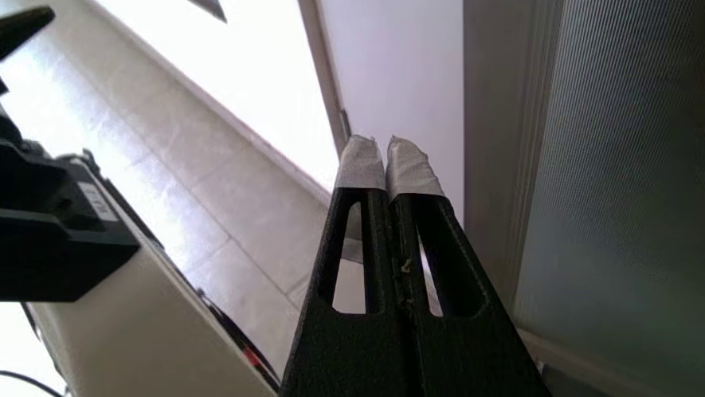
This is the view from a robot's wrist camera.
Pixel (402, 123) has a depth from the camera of 106 cm.
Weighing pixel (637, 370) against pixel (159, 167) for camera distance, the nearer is pixel (637, 370).
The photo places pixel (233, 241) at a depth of 166 cm.
